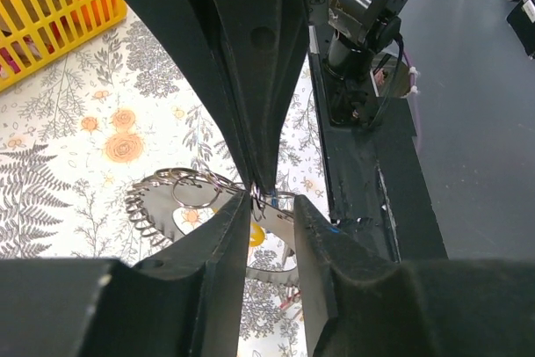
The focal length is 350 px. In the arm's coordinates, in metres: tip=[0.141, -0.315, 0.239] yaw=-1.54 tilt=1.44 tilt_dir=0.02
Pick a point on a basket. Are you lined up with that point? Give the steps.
Basket: pixel (57, 3)
Where the gripper would land if lowered vertically: (251, 295)
Gap right in the picture ~ -0.246 m
Gap up in the picture ~ 0.303 m
Picture right, in the arm's axes = (cos(yaw), sin(yaw)) = (cos(-1.54), sin(-1.54)) = (0.031, -1.000)
Picture up, in the arm's axes = (-sin(yaw), cos(yaw)) = (1.000, 0.031)
Move = gap right * picture right + gap up * picture up = -0.246 * (0.031, -1.000) + 0.303 * (1.000, 0.031) = (0.295, 0.255) m
Goal = tip + move = (0.141, -0.315) + (0.295, 0.255) = (0.436, -0.060) m
Distance to move = sqrt(0.295**2 + 0.255**2) = 0.390 m
Lined up (within 0.02 m)? 0.390 >= 0.02, so no
